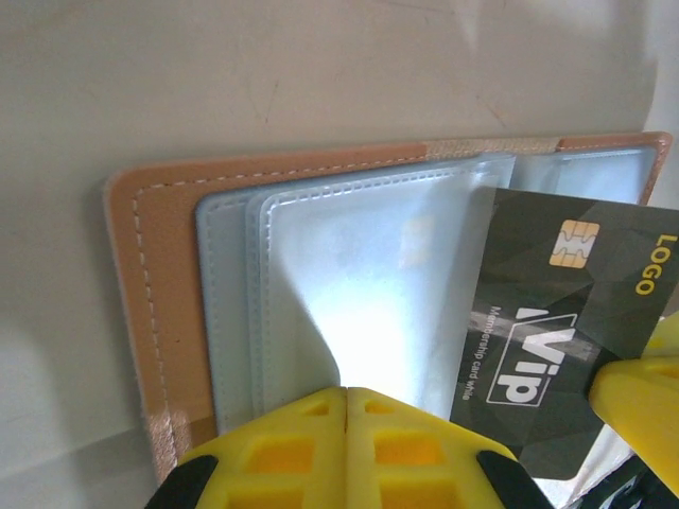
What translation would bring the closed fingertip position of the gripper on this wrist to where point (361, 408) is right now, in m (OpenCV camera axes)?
(0.002, -0.005, -0.014)

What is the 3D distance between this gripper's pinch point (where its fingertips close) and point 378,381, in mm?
10

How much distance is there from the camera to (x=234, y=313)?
72 mm

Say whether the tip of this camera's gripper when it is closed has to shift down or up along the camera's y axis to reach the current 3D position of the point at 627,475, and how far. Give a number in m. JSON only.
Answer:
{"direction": "down", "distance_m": 0.142}

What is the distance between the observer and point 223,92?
2.50 inches

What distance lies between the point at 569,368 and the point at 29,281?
4.64 inches

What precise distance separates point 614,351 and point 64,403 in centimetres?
12.2

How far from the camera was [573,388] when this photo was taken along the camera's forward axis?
11.0 cm

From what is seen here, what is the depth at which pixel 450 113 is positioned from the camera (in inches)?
3.48

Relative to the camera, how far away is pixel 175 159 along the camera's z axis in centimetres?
6.4

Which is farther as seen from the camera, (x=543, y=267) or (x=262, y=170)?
(x=543, y=267)

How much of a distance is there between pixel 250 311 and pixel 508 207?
6.0 cm

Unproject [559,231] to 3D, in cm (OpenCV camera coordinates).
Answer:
(4.9, -0.5, 9.3)

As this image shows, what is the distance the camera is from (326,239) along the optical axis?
0.245 feet

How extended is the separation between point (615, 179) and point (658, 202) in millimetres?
59

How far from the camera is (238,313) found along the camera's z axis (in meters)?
0.072

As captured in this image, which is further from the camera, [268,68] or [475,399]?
[475,399]

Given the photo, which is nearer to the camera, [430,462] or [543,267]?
[430,462]

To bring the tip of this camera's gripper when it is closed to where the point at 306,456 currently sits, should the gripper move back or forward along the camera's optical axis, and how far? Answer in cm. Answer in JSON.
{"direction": "back", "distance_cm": 2.2}

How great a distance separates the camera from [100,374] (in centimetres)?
7.2

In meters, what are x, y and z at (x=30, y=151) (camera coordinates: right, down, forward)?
(-0.041, -0.013, 0.054)

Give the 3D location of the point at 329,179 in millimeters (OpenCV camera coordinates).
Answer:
(-2, -13, 73)

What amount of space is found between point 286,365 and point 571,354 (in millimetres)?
74

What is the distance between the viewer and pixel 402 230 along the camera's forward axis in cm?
8.3

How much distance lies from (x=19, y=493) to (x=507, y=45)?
128mm
